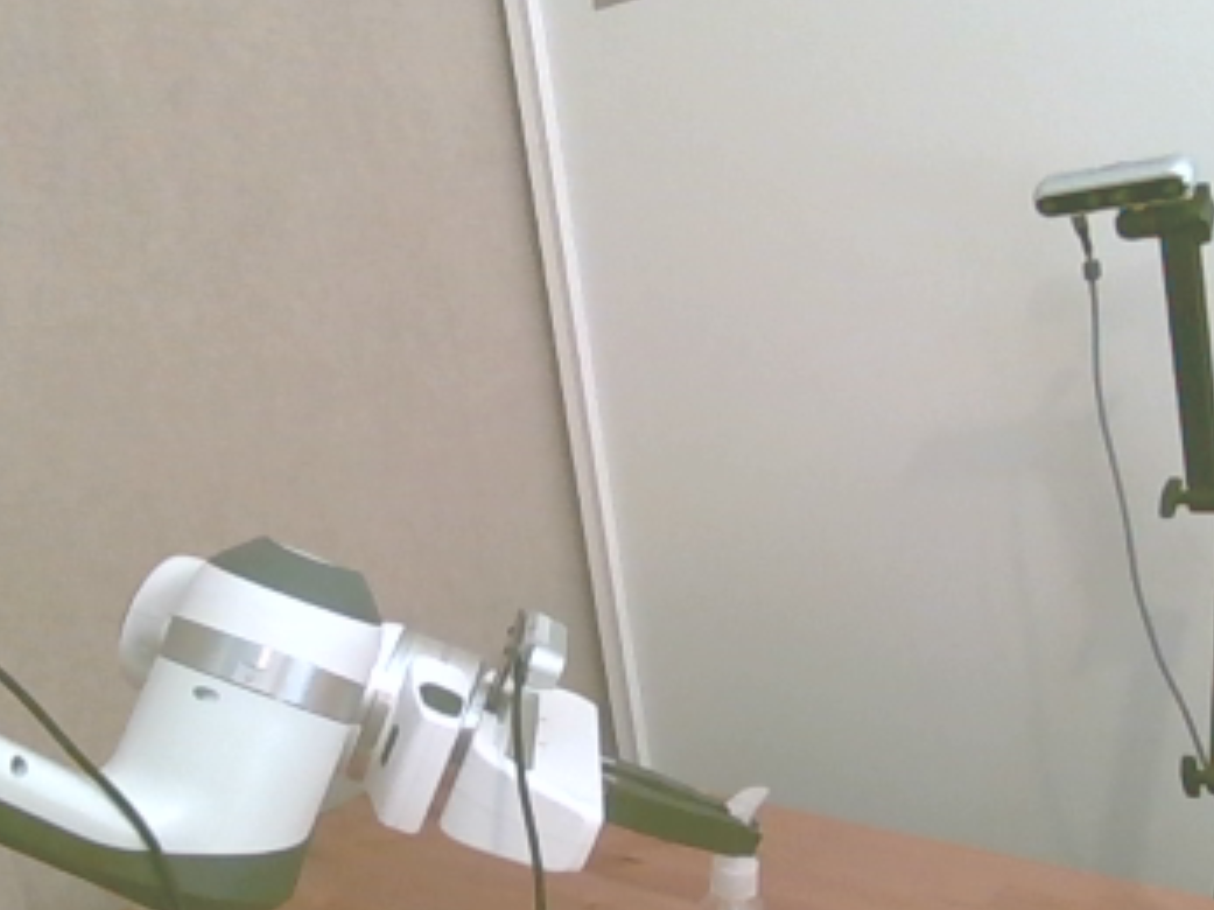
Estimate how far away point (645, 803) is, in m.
0.75
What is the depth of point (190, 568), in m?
0.71
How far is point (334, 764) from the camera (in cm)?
64.6
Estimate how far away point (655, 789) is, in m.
0.76
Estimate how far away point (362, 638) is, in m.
0.64
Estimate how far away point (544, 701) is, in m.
0.81
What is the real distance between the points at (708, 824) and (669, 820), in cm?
2.2
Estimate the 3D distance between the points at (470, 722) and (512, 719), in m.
0.07
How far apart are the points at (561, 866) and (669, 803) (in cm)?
10.0
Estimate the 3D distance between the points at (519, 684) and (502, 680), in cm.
1.3
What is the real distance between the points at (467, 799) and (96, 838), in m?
0.17
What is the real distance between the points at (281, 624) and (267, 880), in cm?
11.5
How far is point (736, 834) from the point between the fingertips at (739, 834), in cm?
1.0
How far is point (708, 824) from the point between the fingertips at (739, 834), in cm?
2.5
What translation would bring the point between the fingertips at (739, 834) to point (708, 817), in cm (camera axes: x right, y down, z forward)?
-1.8, -1.3, -1.7
